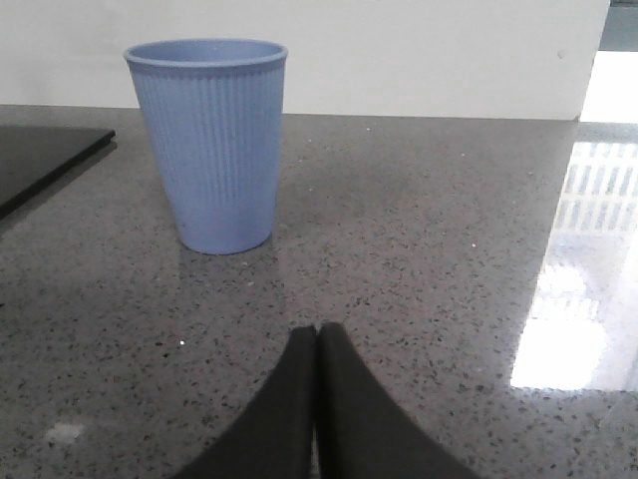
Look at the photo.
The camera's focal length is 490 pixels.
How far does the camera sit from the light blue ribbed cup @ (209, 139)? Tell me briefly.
About 9.3 inches.
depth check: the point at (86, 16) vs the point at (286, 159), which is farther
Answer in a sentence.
The point at (86, 16) is farther.
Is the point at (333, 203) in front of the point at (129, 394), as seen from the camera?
no
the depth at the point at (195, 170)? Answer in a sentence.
It's about 9.8 inches away.
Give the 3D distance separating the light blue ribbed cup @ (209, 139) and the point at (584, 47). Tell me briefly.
Best guess: 17.3 inches.
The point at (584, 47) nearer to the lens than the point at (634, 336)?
no
